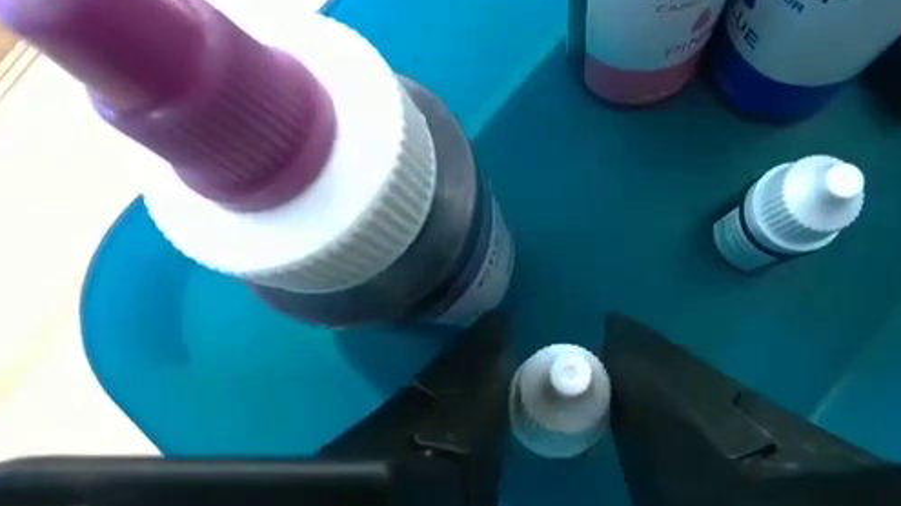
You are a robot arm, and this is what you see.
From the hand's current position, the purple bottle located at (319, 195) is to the left.
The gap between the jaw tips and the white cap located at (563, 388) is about 2 cm.
